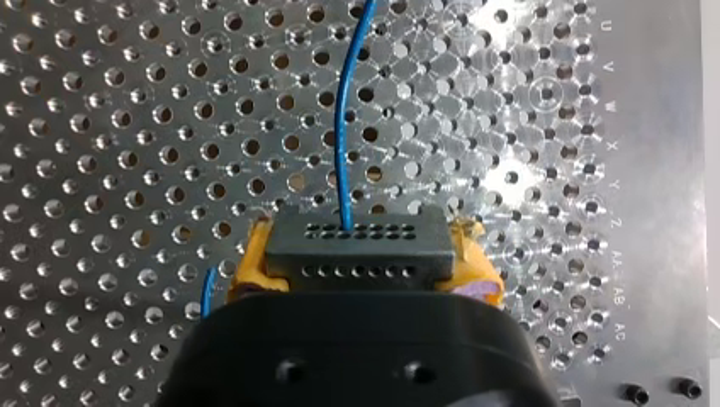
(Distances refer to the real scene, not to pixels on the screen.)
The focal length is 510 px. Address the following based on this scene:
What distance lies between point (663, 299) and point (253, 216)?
0.731ft

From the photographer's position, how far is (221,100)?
251 mm

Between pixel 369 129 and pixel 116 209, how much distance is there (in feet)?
0.437

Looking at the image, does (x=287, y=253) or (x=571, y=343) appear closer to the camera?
(x=287, y=253)

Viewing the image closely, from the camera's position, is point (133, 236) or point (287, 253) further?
point (133, 236)

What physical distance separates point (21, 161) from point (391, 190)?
183 millimetres

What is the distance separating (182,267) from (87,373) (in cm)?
7.5

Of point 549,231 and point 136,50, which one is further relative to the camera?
point 549,231

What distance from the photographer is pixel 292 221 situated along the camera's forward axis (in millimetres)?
126

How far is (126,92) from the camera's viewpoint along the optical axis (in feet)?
0.816

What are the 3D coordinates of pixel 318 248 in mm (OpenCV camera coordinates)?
(-9, 9, 116)

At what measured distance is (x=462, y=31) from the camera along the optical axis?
0.253m

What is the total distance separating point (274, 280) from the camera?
4.59 inches

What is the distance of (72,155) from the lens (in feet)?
0.824

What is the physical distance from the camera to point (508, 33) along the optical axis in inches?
10.02

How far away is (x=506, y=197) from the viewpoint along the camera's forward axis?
265mm

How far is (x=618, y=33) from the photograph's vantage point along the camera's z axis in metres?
0.257

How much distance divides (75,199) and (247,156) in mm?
87

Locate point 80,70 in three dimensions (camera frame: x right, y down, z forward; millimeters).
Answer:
(-134, -67, 246)

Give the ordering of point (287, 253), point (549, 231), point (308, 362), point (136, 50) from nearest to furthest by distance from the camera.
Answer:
point (308, 362) < point (287, 253) < point (136, 50) < point (549, 231)

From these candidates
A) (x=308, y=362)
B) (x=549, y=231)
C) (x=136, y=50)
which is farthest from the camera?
(x=549, y=231)

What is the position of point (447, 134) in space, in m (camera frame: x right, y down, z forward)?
(0.045, -0.038, 0.259)

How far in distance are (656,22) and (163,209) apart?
0.266m
